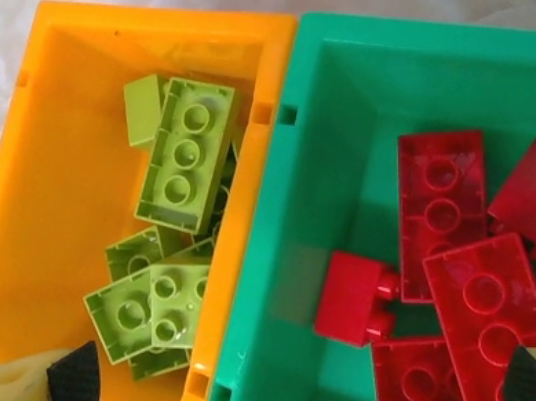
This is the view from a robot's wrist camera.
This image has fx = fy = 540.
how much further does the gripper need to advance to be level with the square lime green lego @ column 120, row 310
114 mm
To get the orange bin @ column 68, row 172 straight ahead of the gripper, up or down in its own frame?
down
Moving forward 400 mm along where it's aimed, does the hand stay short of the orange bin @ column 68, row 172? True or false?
false
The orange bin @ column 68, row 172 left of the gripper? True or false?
true
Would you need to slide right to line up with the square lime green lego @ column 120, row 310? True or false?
false
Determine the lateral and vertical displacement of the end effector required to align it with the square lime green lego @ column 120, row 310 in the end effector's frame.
left: 76 mm, then down: 82 mm
